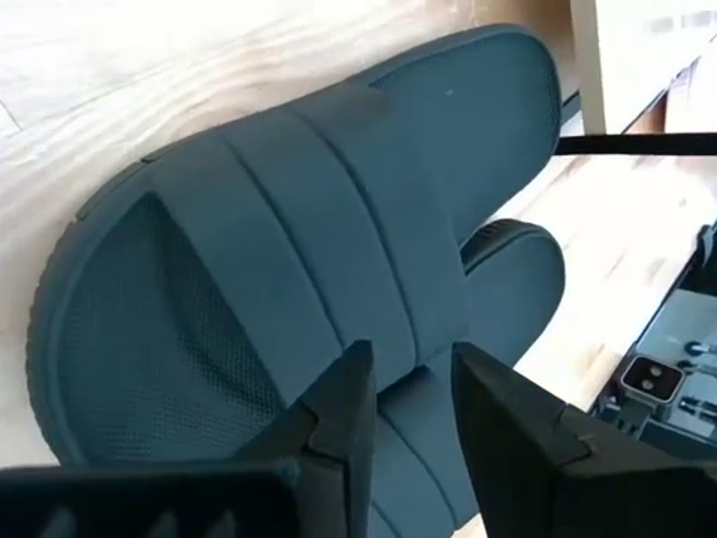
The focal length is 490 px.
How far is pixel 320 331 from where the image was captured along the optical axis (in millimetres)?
138

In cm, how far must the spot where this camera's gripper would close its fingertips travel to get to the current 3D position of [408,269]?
4.5

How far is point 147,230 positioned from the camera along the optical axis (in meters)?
0.13

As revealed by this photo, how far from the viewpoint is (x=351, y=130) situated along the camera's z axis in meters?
0.14

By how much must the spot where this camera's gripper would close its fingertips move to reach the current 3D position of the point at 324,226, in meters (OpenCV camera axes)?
(-0.022, -0.032, 0.024)

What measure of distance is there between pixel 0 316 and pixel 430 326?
12.6 centimetres

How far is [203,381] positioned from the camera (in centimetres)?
14.6

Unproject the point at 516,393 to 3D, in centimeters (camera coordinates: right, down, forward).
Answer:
(2.6, 2.0, 7.8)

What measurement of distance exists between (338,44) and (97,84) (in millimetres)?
88

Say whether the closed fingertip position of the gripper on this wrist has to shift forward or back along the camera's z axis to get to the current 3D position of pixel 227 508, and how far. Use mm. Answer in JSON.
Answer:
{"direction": "back", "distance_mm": 73}

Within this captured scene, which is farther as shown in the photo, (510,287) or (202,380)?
(510,287)

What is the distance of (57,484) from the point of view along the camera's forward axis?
0.04 m

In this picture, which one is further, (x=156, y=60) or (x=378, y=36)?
(x=378, y=36)

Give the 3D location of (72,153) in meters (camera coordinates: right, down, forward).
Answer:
(-0.081, -0.033, 0.138)

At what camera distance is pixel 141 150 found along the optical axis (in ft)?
0.49

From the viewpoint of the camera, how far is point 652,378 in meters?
0.43

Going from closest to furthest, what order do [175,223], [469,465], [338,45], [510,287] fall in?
1. [469,465]
2. [175,223]
3. [338,45]
4. [510,287]

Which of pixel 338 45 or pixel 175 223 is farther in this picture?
pixel 338 45

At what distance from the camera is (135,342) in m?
0.13

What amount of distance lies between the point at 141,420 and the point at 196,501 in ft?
0.38

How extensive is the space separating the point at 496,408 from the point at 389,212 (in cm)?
7.7

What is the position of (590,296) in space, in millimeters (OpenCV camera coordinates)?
(188, 22, 386)

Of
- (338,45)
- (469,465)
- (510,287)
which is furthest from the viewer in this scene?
(510,287)

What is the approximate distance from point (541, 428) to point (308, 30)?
16.1 cm

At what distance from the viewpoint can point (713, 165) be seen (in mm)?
528

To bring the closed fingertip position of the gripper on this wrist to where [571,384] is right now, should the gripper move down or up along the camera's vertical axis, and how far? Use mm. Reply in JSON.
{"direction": "down", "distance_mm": 77}

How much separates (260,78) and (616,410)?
43.7 cm
